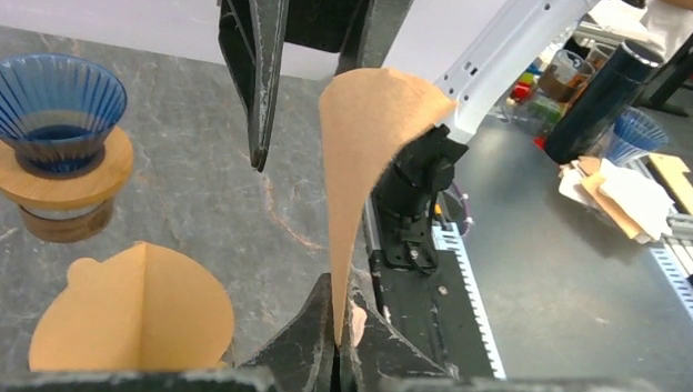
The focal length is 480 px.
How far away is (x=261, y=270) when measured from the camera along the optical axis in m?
0.52

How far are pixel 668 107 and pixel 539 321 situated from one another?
3.31 metres

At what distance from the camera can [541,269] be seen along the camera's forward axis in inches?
25.30

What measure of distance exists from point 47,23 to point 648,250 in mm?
959

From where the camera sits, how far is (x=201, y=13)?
0.73 m

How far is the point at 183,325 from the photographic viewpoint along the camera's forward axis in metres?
0.29

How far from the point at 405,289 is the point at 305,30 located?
38.2cm

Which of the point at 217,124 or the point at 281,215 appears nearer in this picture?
the point at 281,215

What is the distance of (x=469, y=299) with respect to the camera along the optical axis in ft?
1.87

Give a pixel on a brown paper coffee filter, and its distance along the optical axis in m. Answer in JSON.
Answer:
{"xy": [367, 143], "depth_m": 0.098}

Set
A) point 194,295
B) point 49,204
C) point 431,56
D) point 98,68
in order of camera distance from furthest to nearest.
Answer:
point 431,56 → point 98,68 → point 49,204 → point 194,295

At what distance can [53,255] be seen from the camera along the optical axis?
0.46 metres

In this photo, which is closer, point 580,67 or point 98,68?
point 98,68

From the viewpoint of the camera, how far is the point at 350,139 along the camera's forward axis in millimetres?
102

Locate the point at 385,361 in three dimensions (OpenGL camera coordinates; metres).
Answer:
(0.007, -0.028, -0.078)

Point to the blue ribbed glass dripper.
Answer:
(47, 99)

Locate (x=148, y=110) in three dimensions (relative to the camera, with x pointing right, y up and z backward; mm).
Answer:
(-261, 112, -635)

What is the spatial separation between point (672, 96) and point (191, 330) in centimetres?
393.0

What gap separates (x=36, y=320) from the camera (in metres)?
0.41
